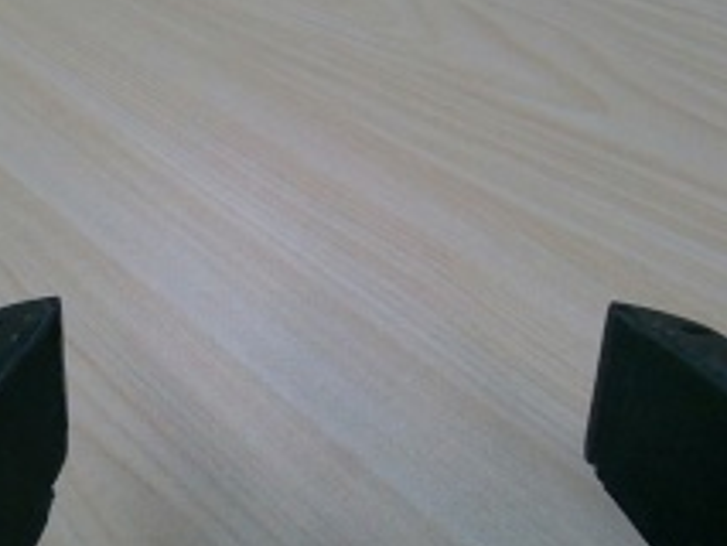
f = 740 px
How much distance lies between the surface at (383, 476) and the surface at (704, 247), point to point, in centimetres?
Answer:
I get 10.1 centimetres.
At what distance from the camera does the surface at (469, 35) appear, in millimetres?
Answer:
Somewhere near 247 millimetres.
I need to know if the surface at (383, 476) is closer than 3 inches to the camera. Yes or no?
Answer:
No.
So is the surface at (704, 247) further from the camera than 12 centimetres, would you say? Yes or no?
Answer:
Yes.
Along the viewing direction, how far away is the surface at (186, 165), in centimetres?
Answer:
Maybe 20.3 centimetres.
